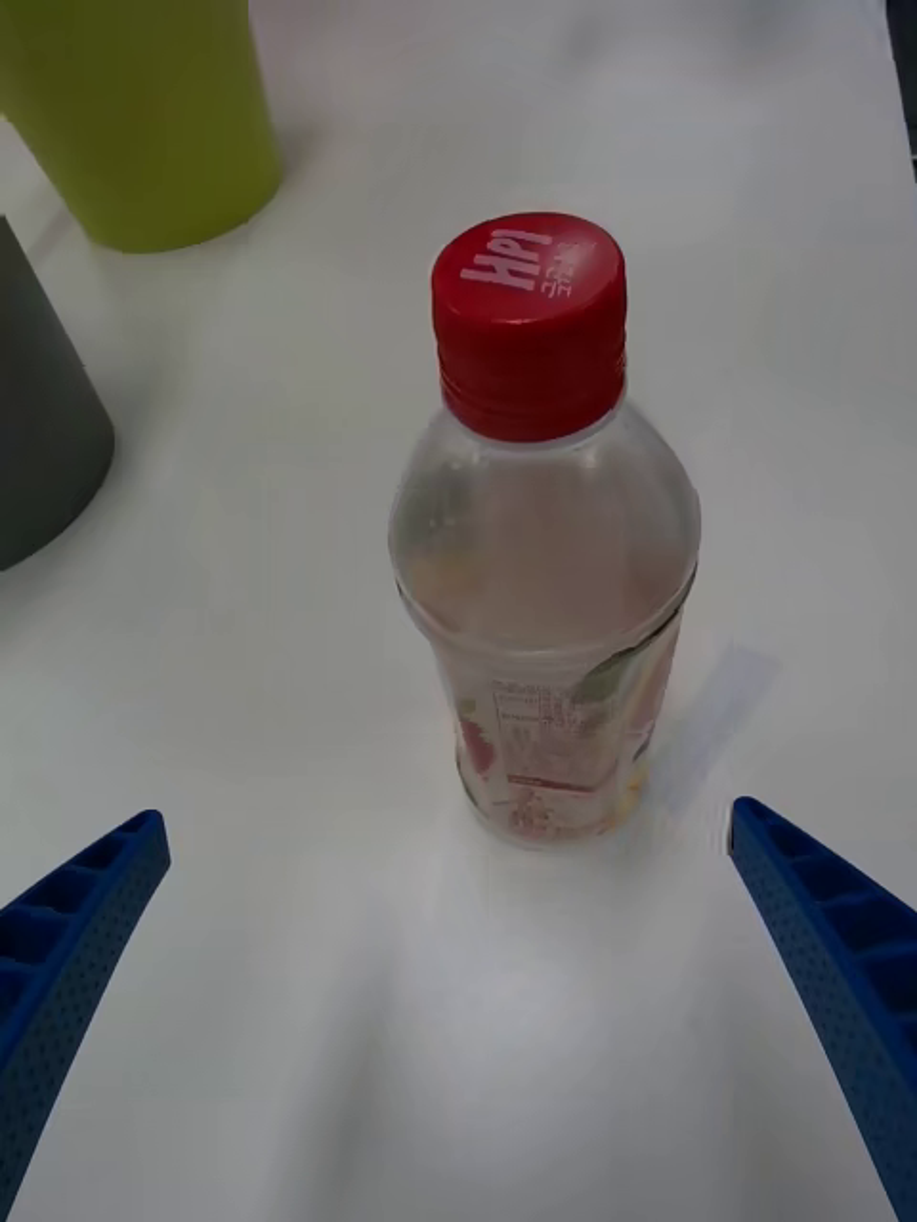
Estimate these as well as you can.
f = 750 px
Measured across, the red cap near (526, 325) comes to 3 cm.
